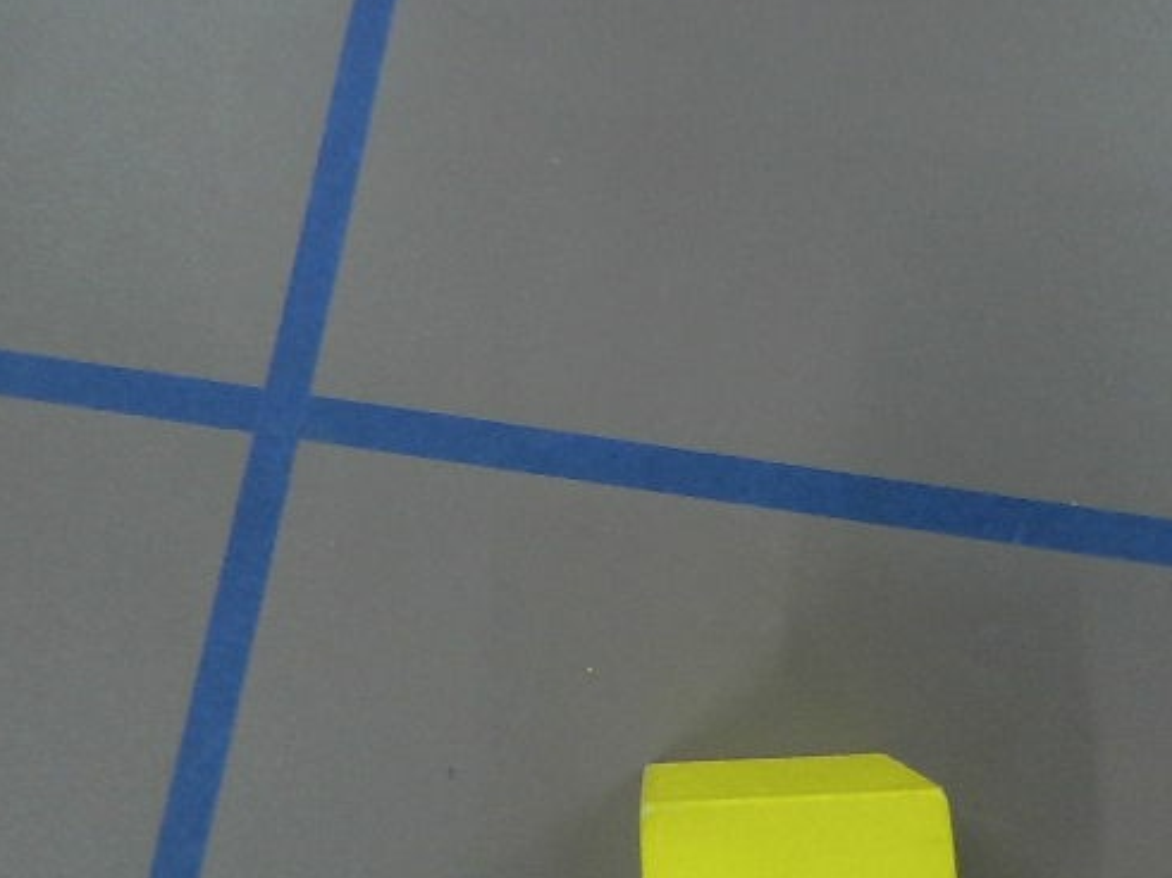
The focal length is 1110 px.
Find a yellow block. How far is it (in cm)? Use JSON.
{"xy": [807, 845], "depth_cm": 17.7}
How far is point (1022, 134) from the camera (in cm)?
25.3
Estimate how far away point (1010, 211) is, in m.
0.249
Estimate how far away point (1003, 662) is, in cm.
22.9
